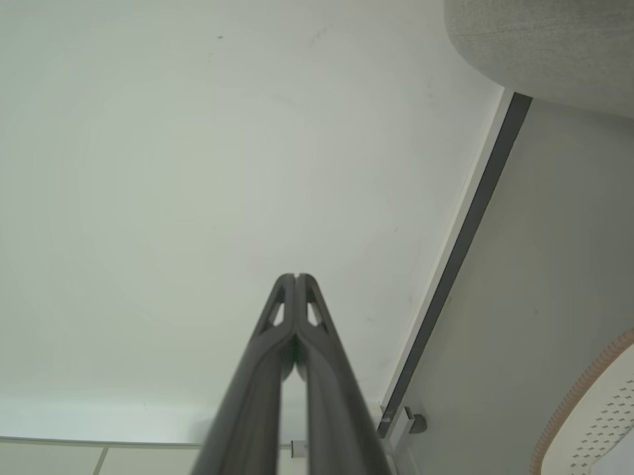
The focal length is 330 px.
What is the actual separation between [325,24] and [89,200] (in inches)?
22.43

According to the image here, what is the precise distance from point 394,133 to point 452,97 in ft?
0.397

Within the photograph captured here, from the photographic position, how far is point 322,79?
0.600m

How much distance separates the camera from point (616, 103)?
0.249m

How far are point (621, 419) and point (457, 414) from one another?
1.515 feet

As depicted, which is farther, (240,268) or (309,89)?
(240,268)

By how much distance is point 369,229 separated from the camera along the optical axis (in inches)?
29.63

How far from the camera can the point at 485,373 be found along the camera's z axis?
2.315 ft

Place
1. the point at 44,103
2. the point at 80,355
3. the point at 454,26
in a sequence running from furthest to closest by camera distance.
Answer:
1. the point at 80,355
2. the point at 44,103
3. the point at 454,26

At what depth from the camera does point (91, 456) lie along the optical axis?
0.776 m

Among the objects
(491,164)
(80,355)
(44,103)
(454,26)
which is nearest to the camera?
(454,26)

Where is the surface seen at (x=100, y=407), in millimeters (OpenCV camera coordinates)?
(-704, 550, 949)

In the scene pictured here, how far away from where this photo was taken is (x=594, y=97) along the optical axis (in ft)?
0.855

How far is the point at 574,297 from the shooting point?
20.70 inches

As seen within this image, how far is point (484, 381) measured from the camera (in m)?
0.707

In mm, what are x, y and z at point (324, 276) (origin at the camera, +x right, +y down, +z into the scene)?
(17, 99, 798)

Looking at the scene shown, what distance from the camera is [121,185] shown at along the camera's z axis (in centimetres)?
64.5

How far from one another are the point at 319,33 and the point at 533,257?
558mm

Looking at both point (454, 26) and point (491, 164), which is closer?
point (454, 26)

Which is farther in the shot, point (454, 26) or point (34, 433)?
point (34, 433)

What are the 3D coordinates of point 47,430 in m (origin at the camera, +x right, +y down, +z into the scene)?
(-0.877, 0.626, 0.922)

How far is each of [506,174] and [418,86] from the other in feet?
0.886

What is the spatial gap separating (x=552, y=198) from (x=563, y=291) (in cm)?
16.7
